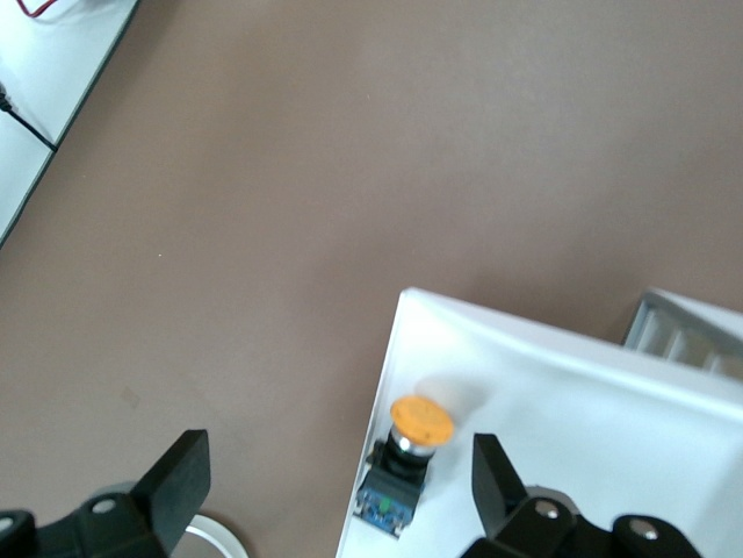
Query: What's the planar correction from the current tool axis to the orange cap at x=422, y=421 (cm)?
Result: It's 3.9 centimetres right and 3.3 centimetres down in the gripper's frame.
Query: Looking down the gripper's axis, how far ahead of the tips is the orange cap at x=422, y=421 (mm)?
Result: Roughly 94 millimetres.
